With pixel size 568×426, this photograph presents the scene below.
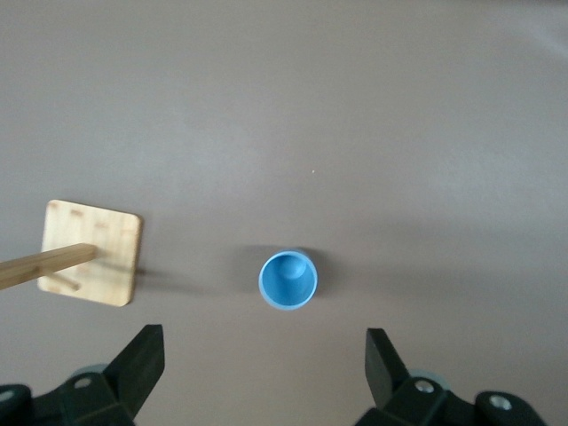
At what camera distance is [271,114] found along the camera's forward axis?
1.828 ft

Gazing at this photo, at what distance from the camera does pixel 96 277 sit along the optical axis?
584 millimetres

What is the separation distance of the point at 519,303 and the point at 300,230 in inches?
14.92

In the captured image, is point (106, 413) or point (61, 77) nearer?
point (106, 413)

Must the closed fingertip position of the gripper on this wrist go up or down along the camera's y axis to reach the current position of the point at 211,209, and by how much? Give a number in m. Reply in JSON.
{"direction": "up", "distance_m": 0.075}

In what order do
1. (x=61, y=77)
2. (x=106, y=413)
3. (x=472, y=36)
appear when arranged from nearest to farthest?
(x=106, y=413), (x=472, y=36), (x=61, y=77)

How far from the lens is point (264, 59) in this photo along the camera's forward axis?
1.808ft

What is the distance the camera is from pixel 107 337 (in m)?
0.602

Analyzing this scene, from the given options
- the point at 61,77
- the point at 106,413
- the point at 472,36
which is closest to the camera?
the point at 106,413

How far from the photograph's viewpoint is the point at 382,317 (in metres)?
0.573

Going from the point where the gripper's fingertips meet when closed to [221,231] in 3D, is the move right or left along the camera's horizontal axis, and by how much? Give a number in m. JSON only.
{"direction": "left", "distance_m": 0.099}

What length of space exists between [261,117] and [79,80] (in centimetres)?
31.3

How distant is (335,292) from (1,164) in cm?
61.2

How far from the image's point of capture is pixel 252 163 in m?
0.565

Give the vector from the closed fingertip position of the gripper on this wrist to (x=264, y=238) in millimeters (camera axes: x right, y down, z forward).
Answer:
(-26, -27, 409)

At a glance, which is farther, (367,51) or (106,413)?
(367,51)

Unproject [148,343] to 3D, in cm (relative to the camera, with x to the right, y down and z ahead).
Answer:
(-5.4, 5.0, 13.4)

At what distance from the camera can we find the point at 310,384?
0.589 metres

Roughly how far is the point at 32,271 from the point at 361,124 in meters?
0.512

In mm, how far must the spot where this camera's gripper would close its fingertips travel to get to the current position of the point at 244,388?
496

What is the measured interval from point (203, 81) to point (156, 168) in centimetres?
16.3

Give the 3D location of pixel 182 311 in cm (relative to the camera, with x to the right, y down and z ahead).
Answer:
(-18.0, 16.2, 59.1)

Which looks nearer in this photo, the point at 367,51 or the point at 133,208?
the point at 367,51

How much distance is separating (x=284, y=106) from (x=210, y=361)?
17.71 inches

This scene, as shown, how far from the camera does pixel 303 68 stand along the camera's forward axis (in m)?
0.549

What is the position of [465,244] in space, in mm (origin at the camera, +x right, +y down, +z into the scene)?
(291, 45, 557)

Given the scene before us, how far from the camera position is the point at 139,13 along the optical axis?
1.823 ft
